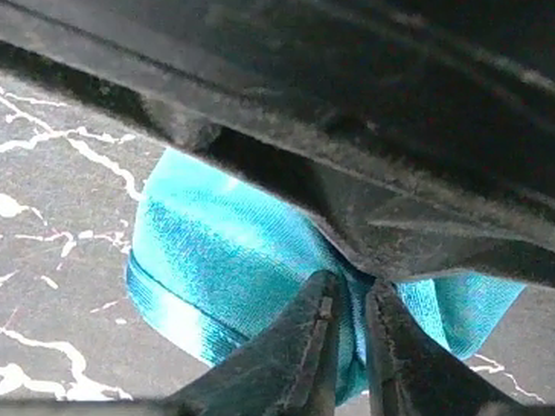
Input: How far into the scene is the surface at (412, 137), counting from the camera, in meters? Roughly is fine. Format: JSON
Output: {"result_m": 0.04}
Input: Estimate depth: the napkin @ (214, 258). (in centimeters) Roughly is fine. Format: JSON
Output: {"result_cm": 15}
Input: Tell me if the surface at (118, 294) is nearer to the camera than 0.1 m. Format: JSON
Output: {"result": false}
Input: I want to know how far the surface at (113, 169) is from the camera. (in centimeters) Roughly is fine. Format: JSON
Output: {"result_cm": 17}
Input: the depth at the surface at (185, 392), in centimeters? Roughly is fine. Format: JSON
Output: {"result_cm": 8}
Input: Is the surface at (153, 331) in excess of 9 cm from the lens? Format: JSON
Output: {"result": true}
